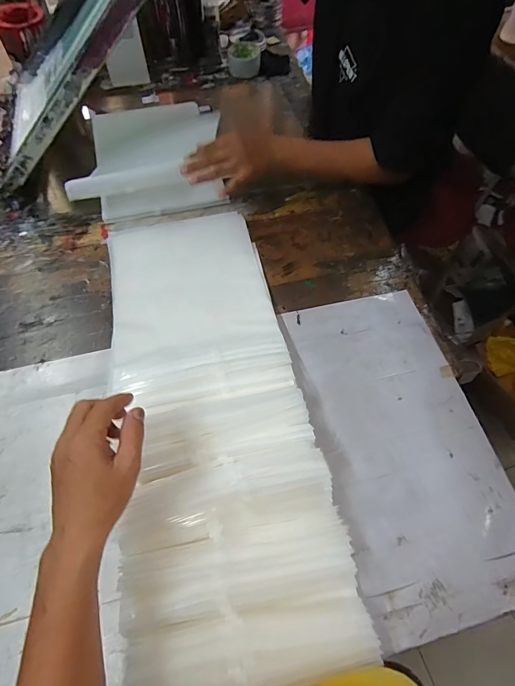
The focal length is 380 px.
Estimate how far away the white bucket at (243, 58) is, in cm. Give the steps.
Endpoints: (243, 41), (243, 80)
Physical span ≈ 10.3 cm
Span in the image = 80 − 41 = 39 px
Distance from the camera = focal length × physical span / span in the image = 380 × 10.3 / 39 = 100.4 cm
